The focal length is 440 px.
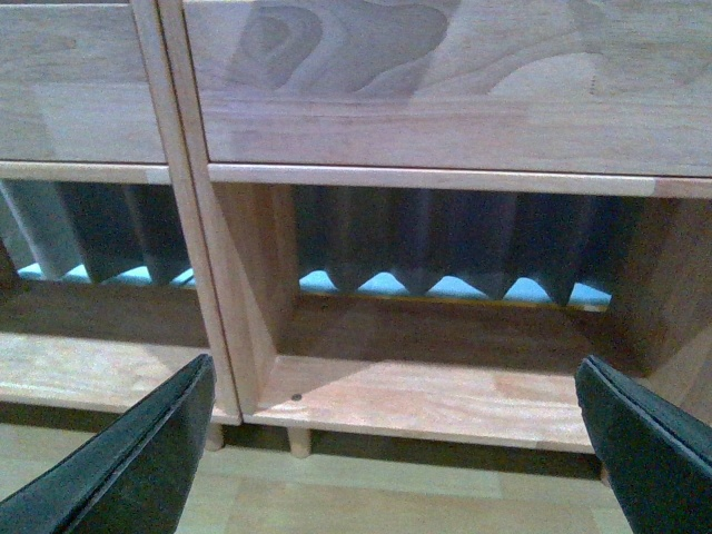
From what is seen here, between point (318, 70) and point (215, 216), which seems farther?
point (215, 216)

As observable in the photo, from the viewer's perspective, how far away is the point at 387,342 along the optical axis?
0.77 meters

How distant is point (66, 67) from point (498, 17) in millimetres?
367

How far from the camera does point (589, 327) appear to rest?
2.647ft

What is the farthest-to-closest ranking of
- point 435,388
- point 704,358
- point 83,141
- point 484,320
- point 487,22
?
point 484,320 → point 435,388 → point 704,358 → point 83,141 → point 487,22

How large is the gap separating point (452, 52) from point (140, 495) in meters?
0.36

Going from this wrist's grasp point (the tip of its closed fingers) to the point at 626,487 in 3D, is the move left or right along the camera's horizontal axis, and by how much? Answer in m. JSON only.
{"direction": "right", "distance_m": 0.044}

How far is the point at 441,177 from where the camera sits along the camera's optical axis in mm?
392

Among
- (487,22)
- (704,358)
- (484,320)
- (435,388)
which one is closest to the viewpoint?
(487,22)

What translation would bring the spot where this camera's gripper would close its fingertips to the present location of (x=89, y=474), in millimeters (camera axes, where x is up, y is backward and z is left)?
(-7, 35, 47)

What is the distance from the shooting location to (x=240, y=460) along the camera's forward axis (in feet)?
2.37

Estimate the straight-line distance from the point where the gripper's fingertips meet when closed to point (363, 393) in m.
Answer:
0.58

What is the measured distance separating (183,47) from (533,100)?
28.9cm

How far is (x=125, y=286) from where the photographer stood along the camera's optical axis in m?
0.94

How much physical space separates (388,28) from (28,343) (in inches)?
32.29

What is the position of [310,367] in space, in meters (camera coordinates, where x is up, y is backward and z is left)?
(-0.153, -0.710, 0.072)

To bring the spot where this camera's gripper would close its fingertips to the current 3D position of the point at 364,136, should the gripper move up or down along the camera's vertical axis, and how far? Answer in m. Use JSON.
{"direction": "up", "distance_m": 0.141}

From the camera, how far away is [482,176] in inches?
15.27

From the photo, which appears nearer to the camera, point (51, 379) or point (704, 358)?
point (704, 358)

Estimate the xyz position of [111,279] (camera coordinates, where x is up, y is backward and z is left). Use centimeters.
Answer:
(-1.6, -93.0, 51.6)

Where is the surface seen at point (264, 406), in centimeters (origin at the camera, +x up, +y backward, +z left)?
(-19.5, -64.0, 13.3)

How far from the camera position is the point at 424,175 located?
0.39 m

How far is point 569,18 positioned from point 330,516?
655 millimetres

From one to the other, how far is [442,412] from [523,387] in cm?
13.9

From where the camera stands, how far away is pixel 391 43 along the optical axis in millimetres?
344

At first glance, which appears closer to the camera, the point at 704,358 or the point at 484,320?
the point at 704,358

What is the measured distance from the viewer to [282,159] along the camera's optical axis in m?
0.41
